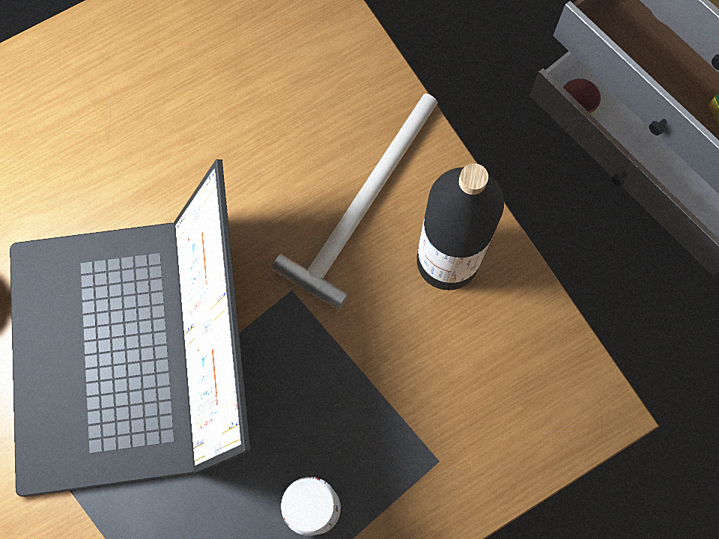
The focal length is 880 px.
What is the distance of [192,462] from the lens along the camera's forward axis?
1.160m

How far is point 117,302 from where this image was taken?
1220 millimetres

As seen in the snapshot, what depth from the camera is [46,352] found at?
1.202 m

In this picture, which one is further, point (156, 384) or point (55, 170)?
point (55, 170)

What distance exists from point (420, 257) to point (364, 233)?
0.107m

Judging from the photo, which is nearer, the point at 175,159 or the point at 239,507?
the point at 239,507

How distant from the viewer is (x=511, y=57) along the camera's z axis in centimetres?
210.8

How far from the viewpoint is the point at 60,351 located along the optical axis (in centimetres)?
120.2

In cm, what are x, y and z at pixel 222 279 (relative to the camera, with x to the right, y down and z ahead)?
(-16.2, 1.2, 104.5)

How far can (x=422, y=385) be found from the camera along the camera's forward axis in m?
1.200

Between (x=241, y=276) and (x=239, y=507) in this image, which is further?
(x=241, y=276)

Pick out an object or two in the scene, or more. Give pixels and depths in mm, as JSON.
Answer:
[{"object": "bottle", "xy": [458, 226], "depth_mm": 1004}, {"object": "jar", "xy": [310, 506], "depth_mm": 1010}]

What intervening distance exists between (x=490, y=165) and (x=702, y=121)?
51.0 cm

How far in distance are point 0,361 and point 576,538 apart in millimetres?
1180

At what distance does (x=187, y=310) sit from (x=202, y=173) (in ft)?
0.724

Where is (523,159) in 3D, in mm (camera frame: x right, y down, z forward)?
(378, -252, 2034)

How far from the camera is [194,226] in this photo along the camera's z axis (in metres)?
1.155

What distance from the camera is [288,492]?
1015 millimetres
